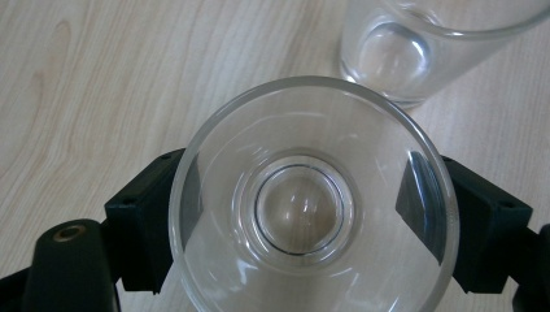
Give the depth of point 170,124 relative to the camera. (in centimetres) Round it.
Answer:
18 centimetres or so.
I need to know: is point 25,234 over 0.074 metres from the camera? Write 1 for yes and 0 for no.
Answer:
1
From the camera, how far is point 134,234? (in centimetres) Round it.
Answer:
Estimated at 7 centimetres.
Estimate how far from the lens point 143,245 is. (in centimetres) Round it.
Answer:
Roughly 7 centimetres.
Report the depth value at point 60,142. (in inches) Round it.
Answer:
The depth is 7 inches.
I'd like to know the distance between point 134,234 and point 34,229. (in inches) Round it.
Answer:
Roughly 7 inches.
